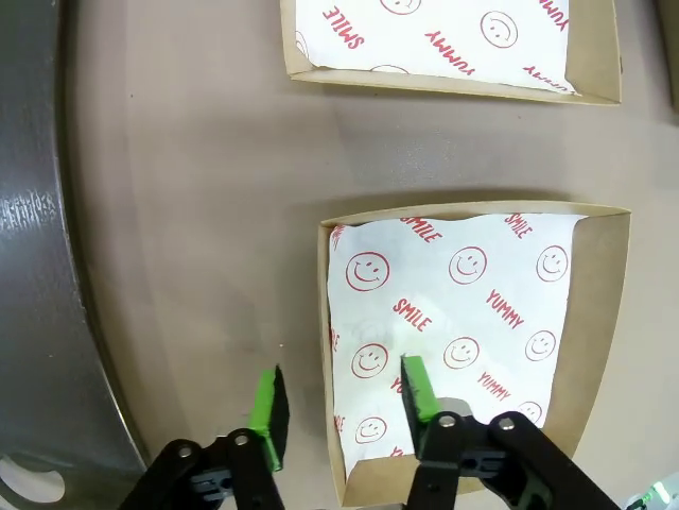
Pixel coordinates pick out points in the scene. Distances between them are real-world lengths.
The point at x=58, y=222 and the point at x=613, y=494 are forty-five centimetres apart.
The front-to-back separation from the point at x=655, y=372 back to the point at x=624, y=478 is three centimetres.
Of the point at x=613, y=494 and the point at x=209, y=287, the one nearer the lens is the point at x=209, y=287.
Seen from the camera, the point at x=58, y=222 lies at a depth of fifteen centimetres.
The nearer to the camera, of the point at x=620, y=385 and the point at x=281, y=288, is the point at x=281, y=288.
